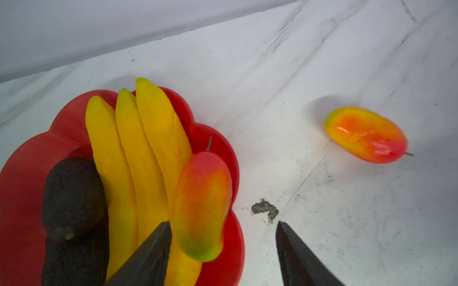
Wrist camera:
If the mango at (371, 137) were slid sideways to the nearer side edge of the photo, which edge would it reach, right or left? right
Scanning the photo from top to bottom, which of the black rough avocado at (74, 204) or the mango would you reach first? the mango
Suppose wrapping paper unrolled sideways across the frame reached the black rough avocado first and the mango second. Which edge, right or left, did it start at? left
